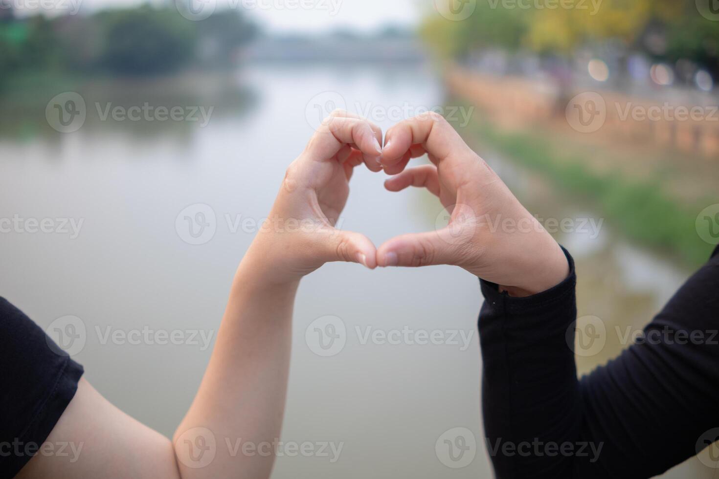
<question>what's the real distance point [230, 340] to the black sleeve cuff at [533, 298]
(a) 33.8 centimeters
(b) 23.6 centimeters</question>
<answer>b</answer>
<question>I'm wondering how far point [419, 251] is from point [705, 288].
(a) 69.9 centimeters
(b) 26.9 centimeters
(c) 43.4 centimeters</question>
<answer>b</answer>
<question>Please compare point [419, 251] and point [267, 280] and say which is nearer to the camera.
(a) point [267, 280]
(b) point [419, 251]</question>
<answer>b</answer>
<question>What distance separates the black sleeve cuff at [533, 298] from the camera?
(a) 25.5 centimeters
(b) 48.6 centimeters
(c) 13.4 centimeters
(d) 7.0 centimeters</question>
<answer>b</answer>
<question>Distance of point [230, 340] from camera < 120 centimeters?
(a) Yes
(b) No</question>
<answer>a</answer>
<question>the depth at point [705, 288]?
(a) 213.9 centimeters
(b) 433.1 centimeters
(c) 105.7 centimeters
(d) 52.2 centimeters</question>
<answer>d</answer>
